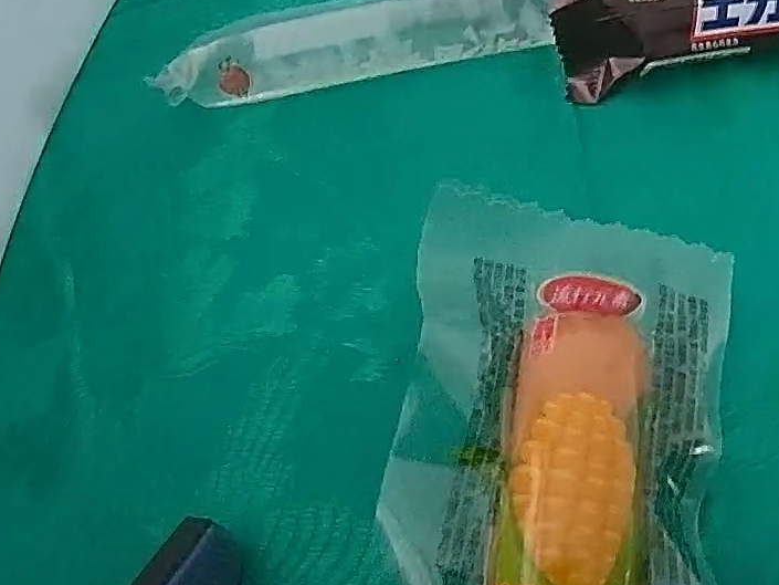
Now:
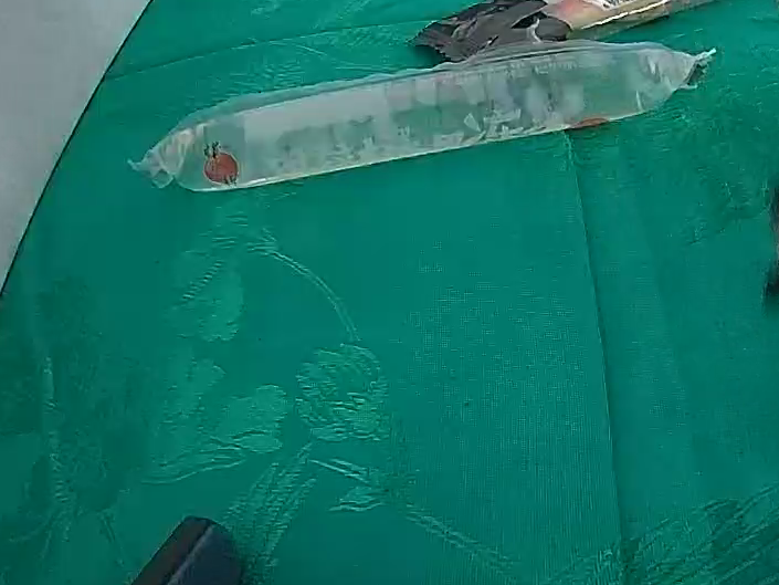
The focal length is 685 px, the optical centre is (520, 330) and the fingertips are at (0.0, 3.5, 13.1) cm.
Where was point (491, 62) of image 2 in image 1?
out of view
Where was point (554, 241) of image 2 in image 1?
[548, 145]
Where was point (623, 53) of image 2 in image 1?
out of view
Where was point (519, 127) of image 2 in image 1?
[515, 39]
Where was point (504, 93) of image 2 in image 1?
[499, 9]
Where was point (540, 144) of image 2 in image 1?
[534, 57]
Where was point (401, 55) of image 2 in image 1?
out of view
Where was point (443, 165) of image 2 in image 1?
[441, 78]
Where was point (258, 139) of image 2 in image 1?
[266, 57]
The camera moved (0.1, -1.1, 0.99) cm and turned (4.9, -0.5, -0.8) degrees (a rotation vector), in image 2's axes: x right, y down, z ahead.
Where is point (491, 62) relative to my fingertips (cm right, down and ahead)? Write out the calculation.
Same point in image 1: out of view, so can't triangulate
Estimated depth: about 17.0 cm
Right of the camera: about -0.8 cm
Down from the camera: about -7.0 cm
Offset = (right, down, depth) - fingertips = (-0.8, -7.0, 17.0) - (0.0, 3.5, 13.1) = (-0.8, -10.5, 3.9) cm
Between the fingers? no
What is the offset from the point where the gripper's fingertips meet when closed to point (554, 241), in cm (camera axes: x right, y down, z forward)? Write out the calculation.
Same point in image 1: (548, 145)
Lens distortion: too large to triangulate
Estimated depth: about 15.4 cm
Right of the camera = (x - centre x) * depth / focal length = (554 - 520) * 15.4 / 685 = 0.8 cm
Down from the camera = (y - centre y) * depth / focal length = (241 - 330) * 15.4 / 685 = -2.0 cm
Offset = (right, down, depth) - fingertips = (0.8, -2.0, 15.4) - (0.0, 3.5, 13.1) = (0.8, -5.5, 2.3) cm
Between the fingers? no
